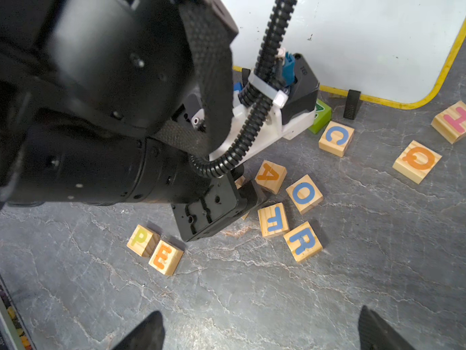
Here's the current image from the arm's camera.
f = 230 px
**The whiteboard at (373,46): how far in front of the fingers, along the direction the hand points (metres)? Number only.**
0.20

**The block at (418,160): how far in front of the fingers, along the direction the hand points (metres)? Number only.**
0.15

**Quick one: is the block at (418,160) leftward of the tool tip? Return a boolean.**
false

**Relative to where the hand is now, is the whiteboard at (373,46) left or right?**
right

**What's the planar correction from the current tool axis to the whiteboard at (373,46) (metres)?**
right: 0.11, up: 0.11

